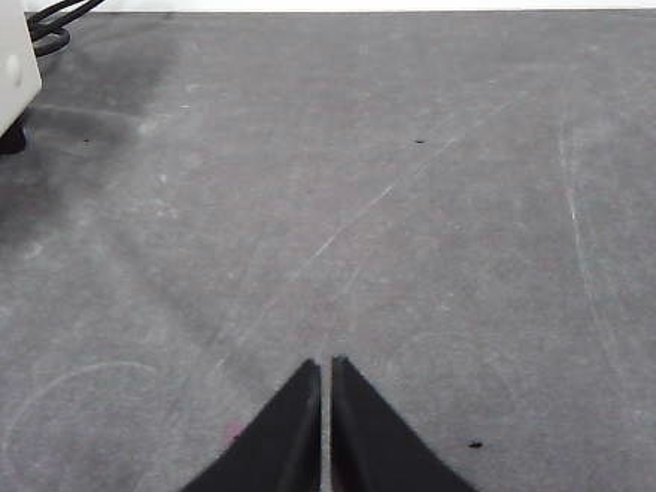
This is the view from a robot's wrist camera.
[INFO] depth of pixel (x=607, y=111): 48.6 centimeters
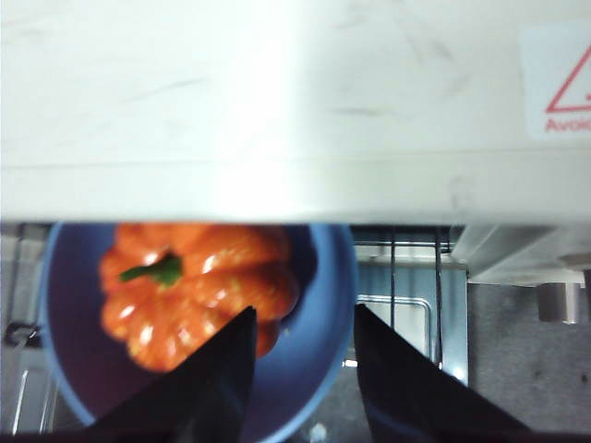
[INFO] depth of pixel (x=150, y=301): 15.9 centimeters
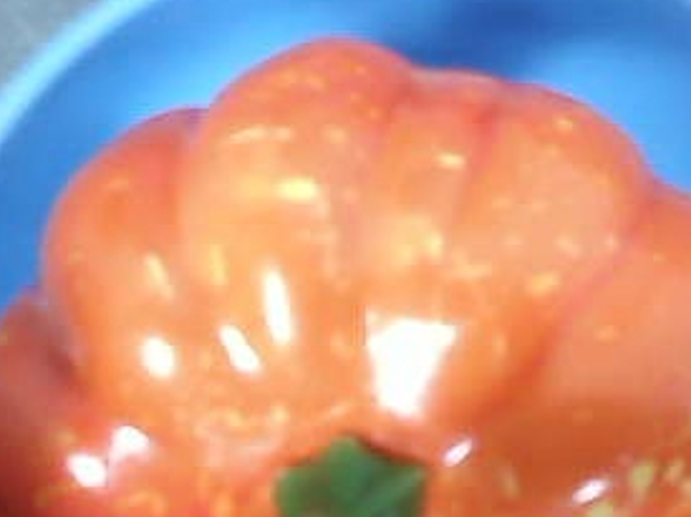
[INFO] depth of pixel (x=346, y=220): 9.3 centimeters
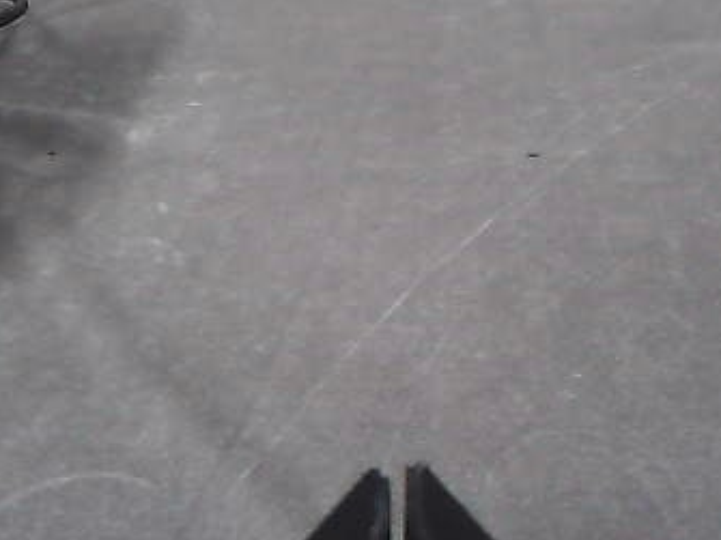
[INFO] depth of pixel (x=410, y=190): 42.2 centimeters
